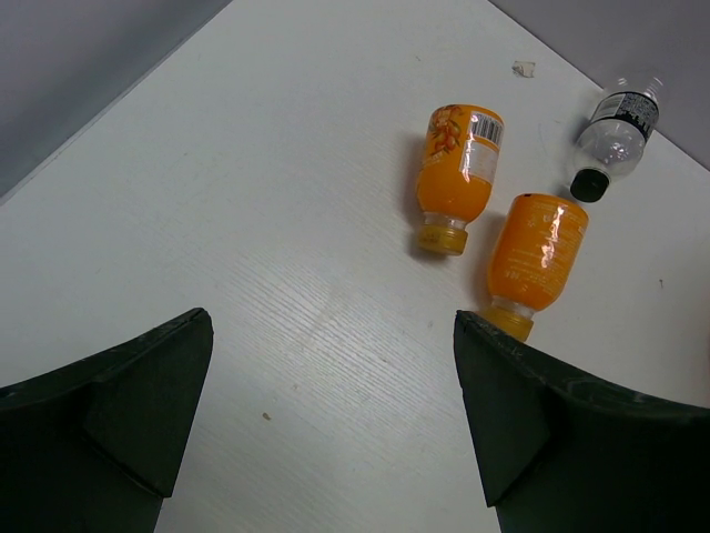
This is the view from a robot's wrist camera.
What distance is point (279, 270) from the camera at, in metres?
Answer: 0.355 metres
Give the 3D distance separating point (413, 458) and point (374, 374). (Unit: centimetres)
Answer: 7.0 centimetres
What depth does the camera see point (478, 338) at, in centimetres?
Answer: 11.9 centimetres
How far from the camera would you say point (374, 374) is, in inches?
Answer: 13.8 inches
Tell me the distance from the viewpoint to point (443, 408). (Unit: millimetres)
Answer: 355 millimetres
